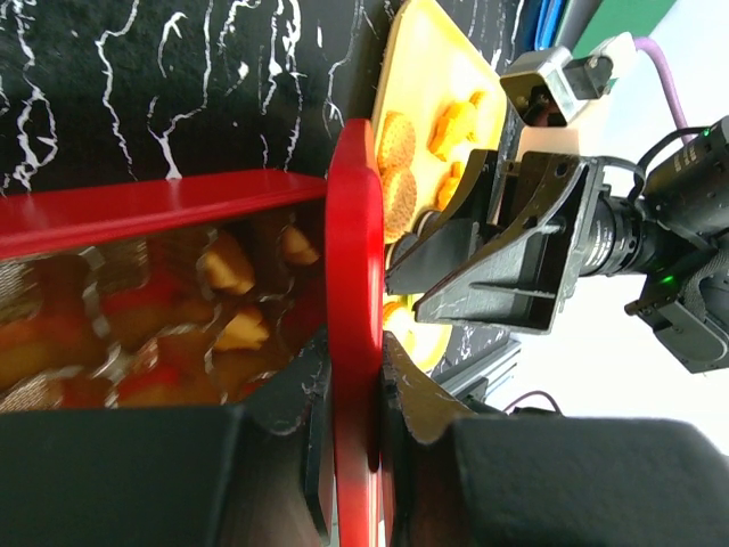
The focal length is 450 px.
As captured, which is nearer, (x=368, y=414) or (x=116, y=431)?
(x=116, y=431)

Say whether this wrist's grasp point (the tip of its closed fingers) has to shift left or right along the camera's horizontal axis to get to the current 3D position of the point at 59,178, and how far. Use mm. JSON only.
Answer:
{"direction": "left", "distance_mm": 114}

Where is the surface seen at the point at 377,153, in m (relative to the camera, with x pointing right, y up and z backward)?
(0.008, 0.086, -0.307)

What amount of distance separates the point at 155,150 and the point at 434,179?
0.852 ft

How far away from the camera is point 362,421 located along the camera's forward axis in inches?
4.49

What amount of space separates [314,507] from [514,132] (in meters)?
0.543

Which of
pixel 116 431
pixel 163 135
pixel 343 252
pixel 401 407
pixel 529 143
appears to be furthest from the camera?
pixel 529 143

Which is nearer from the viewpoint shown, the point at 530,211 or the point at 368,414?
the point at 368,414

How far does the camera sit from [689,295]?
28.6 cm

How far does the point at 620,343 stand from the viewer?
79.6 cm

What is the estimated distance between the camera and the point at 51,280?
19.0 centimetres

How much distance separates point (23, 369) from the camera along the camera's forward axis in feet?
0.594

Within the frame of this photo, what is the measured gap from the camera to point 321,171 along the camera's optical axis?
0.283 m

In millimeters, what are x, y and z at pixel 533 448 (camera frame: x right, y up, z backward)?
(12, -13, -33)

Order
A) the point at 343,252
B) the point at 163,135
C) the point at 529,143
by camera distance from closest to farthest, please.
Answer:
the point at 343,252, the point at 163,135, the point at 529,143

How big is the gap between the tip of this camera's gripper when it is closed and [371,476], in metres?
0.045

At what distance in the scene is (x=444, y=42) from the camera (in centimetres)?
35.1

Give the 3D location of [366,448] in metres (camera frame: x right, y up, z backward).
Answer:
(0.000, -0.045, -0.117)

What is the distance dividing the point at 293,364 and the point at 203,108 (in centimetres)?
15.2

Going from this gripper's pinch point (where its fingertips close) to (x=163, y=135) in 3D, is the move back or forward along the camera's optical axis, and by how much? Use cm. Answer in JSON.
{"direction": "forward", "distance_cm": 4.4}

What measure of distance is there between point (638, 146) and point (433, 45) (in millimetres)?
596

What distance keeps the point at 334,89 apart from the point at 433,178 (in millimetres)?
150

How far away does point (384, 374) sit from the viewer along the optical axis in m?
0.105

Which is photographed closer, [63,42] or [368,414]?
[368,414]

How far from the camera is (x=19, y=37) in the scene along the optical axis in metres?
0.146

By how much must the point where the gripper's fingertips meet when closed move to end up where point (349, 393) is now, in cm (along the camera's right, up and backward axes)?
(-0.2, -1.0, 3.8)
